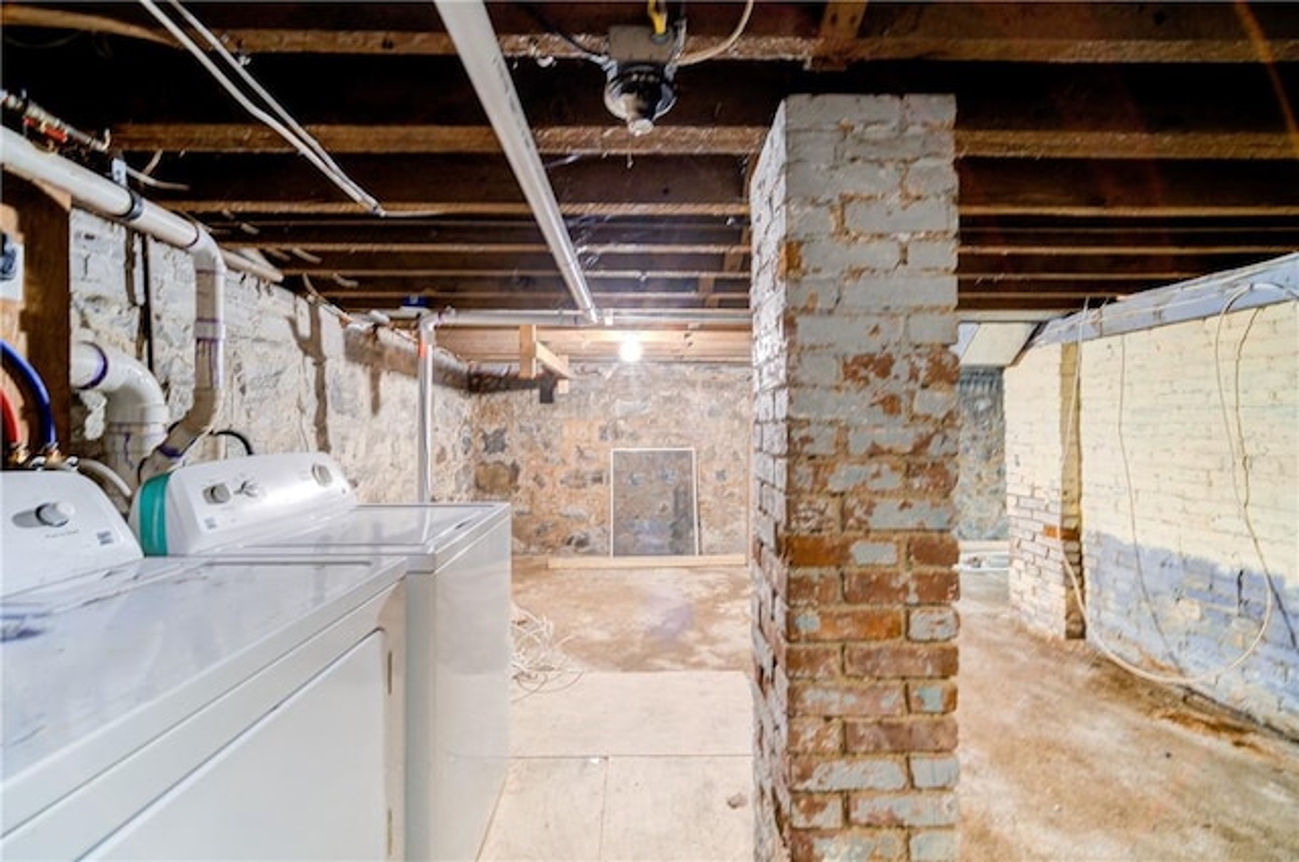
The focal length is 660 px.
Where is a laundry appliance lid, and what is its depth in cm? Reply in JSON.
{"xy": [392, 530], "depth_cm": 124.4}
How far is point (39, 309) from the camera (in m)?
1.163
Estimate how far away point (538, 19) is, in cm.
96.6
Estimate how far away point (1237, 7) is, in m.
0.967
